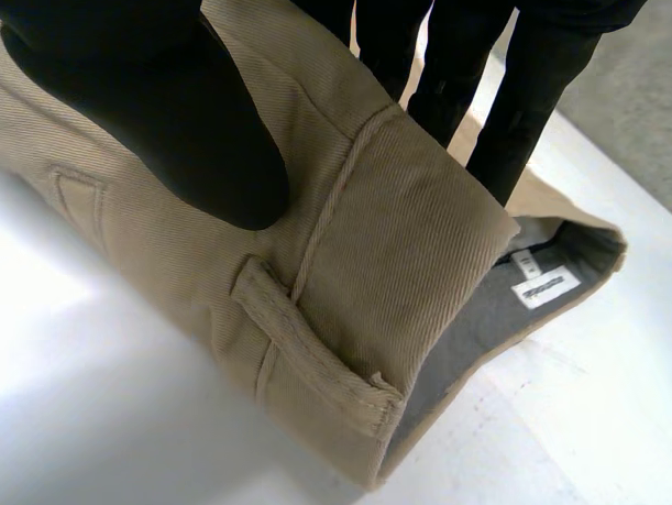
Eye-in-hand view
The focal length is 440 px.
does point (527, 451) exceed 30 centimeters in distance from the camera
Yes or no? No.
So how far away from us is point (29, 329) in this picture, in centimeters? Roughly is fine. ~13 centimeters.
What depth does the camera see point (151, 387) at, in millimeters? ~138 millimeters.
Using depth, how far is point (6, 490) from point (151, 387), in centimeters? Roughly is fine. ~4 centimeters.
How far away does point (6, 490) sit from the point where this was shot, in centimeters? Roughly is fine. ~11 centimeters.
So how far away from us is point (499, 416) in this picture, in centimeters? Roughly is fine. ~20 centimeters.
